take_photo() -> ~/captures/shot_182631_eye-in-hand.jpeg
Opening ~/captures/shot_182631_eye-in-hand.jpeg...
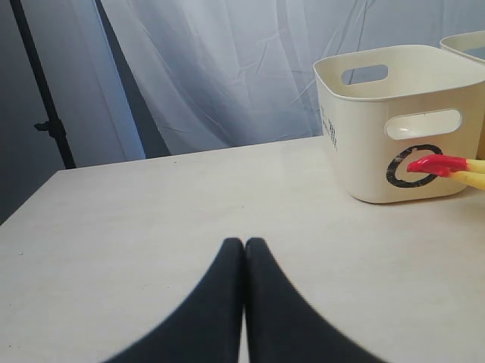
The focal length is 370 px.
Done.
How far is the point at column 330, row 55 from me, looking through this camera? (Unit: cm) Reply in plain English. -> The distance between the camera and the point at column 330, row 55 comes out to 78.6 centimeters.
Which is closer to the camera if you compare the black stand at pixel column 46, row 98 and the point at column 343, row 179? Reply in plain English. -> In this photo, of the black stand at pixel column 46, row 98 and the point at column 343, row 179, the one closer to the camera is the point at column 343, row 179.
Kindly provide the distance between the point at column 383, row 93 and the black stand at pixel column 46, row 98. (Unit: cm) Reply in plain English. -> The point at column 383, row 93 and the black stand at pixel column 46, row 98 are 65.6 centimeters apart.
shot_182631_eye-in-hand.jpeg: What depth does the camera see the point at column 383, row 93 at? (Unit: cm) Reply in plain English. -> The picture puts the point at column 383, row 93 at a depth of 63.2 centimeters.
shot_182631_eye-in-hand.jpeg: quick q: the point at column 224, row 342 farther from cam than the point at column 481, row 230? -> no
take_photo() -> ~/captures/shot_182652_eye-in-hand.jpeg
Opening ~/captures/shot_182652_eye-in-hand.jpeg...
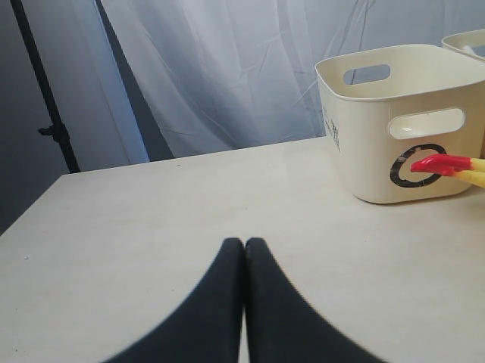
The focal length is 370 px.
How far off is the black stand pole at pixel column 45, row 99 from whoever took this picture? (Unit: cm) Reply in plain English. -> The black stand pole at pixel column 45, row 99 appears at a camera distance of 77.6 centimeters.
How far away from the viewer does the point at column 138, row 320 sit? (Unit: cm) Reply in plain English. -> From the viewpoint of this photo, the point at column 138, row 320 is 37.4 centimeters away.
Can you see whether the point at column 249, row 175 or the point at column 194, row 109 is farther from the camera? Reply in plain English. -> Of the point at column 249, row 175 and the point at column 194, row 109, the more remote from the camera is the point at column 194, row 109.
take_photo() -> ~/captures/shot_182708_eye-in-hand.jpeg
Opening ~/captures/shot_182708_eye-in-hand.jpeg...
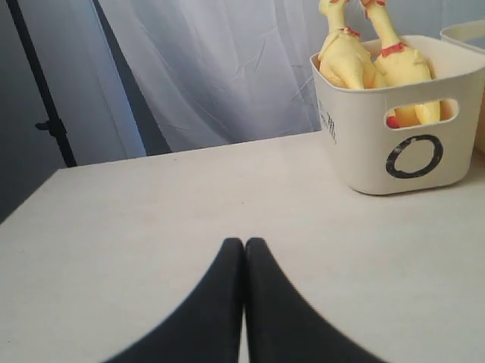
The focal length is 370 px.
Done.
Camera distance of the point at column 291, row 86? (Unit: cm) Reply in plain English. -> The point at column 291, row 86 lies at roughly 81.2 centimeters from the camera.
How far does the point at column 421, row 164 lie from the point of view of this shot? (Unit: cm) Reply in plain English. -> Measured from the camera, the point at column 421, row 164 is 43.8 centimeters away.
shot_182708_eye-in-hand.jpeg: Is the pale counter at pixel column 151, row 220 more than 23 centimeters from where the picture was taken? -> yes
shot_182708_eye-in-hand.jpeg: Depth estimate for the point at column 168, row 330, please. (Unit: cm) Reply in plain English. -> Looking through the camera, the point at column 168, row 330 is about 6.8 centimeters away.
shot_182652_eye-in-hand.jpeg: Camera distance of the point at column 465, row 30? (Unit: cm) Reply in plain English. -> Seen from the camera, the point at column 465, row 30 lies at a depth of 74.6 centimeters.
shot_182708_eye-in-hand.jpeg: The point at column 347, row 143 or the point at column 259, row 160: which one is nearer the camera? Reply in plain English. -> Between the point at column 259, row 160 and the point at column 347, row 143, the nearer to the camera turns out to be the point at column 347, row 143.
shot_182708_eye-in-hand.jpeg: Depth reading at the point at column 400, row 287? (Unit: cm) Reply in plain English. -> Measured from the camera, the point at column 400, row 287 is 34.5 centimeters away.
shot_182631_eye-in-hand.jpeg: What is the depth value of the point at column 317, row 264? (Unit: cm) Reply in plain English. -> The scene depth at the point at column 317, row 264 is 39.6 centimeters.
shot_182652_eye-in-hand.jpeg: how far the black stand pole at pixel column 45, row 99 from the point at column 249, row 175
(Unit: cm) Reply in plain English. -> The distance separating the black stand pole at pixel column 45, row 99 and the point at column 249, row 175 is roughly 47.3 centimeters.
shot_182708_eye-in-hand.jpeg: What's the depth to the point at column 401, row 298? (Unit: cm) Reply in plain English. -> The estimated depth of the point at column 401, row 298 from the camera is 33.4 centimeters.
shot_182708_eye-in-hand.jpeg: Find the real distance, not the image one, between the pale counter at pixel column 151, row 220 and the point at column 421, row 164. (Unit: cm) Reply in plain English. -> The actual distance between the pale counter at pixel column 151, row 220 and the point at column 421, row 164 is close to 35.1 centimeters.
